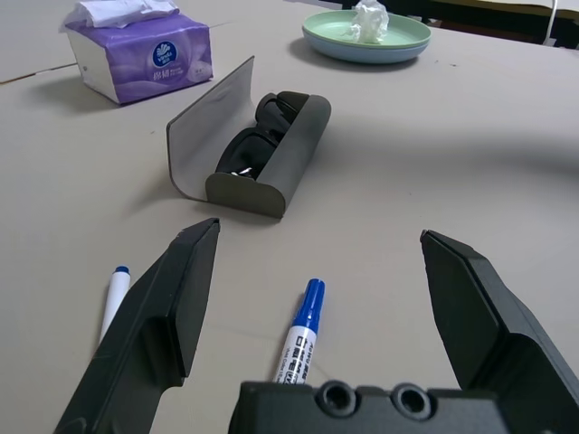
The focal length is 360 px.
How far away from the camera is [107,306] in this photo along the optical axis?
0.19 metres

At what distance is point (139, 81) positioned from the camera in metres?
0.37

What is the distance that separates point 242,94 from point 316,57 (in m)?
0.22

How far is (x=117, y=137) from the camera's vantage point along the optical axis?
1.068 feet

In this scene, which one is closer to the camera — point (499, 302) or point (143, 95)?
point (499, 302)

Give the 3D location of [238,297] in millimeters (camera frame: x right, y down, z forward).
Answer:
(-29, 44, 204)

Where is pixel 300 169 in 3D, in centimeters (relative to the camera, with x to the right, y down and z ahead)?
(0.9, -3.9, 27.5)

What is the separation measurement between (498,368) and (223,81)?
273mm

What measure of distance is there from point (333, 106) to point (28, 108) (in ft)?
1.04

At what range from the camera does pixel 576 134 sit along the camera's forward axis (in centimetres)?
37.0

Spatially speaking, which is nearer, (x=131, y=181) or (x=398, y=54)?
(x=131, y=181)

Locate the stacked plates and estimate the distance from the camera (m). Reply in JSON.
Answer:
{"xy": [362, 53], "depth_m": 0.479}

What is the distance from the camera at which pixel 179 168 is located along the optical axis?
262 mm

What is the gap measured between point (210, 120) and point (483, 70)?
0.42 metres

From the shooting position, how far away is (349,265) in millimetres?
225

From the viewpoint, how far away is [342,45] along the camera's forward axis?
0.48 m

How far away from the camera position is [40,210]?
25.0cm

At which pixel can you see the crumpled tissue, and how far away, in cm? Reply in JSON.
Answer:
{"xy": [370, 18], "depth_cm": 52.4}

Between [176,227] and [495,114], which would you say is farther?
[495,114]
